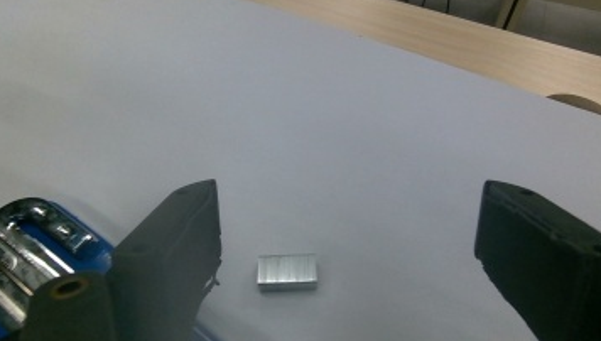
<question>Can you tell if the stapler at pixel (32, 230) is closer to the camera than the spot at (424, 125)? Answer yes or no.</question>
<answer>yes</answer>
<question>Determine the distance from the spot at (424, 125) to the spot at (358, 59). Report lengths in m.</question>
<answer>0.069 metres</answer>
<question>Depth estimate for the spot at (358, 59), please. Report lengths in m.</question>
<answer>0.243 metres</answer>
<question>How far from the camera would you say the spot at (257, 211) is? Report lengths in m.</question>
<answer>0.173 metres</answer>
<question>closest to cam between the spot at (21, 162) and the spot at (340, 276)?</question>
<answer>the spot at (340, 276)</answer>
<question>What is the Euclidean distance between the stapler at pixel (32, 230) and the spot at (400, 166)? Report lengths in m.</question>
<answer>0.167 metres</answer>
